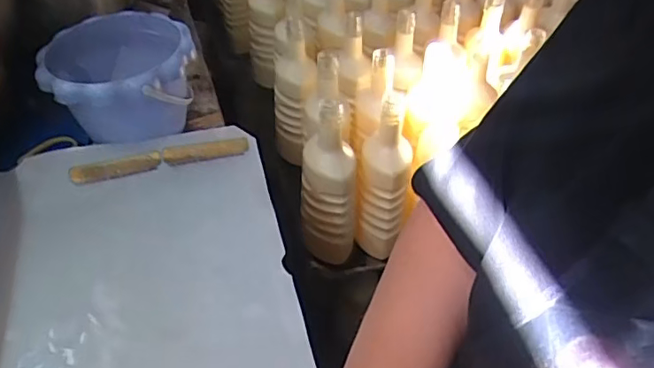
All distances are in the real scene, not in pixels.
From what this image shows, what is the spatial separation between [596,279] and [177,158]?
1.536ft

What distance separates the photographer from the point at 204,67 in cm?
71.2

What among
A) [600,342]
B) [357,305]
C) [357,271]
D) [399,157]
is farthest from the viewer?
[357,305]

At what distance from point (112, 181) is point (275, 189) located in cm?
44.0

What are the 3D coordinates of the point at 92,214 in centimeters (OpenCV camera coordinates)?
(-23.6, 3.1, 56.2)

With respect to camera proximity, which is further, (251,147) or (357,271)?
(357,271)

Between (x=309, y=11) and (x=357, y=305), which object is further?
(x=309, y=11)

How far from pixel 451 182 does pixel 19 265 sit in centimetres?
41.5

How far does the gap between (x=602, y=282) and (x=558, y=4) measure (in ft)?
2.888

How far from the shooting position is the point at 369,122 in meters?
0.799

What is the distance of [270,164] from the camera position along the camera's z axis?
987mm

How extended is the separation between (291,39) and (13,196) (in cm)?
46.6

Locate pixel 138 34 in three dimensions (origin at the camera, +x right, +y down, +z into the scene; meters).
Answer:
(-0.209, -0.165, 0.615)

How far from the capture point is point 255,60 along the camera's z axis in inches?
44.67

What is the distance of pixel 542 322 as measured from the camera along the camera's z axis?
0.835 ft

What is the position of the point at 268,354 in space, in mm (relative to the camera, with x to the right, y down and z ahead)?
(-47, 138, 452)

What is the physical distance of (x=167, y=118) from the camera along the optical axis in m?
0.601

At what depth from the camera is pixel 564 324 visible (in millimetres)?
242

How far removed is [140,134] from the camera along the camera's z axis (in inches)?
22.62

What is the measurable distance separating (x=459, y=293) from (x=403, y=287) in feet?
0.136

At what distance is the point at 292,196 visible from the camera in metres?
0.998

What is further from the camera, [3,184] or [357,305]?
[357,305]

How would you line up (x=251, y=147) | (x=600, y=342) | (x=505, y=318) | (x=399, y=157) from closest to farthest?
(x=600, y=342), (x=505, y=318), (x=251, y=147), (x=399, y=157)
